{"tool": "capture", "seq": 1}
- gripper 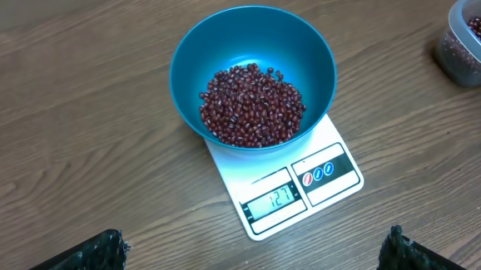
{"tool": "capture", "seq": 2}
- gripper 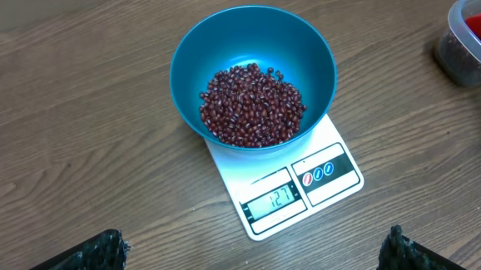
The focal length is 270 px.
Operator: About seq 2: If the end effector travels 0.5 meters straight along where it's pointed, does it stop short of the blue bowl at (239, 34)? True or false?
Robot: False.
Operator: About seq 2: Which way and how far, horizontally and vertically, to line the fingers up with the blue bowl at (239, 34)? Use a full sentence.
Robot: The horizontal and vertical correction to target the blue bowl at (239, 34) is 0.020 meters to the left and 0.056 meters up.
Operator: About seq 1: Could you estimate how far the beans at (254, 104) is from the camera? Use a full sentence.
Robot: The distance from the camera to the beans at (254, 104) is 0.311 meters.
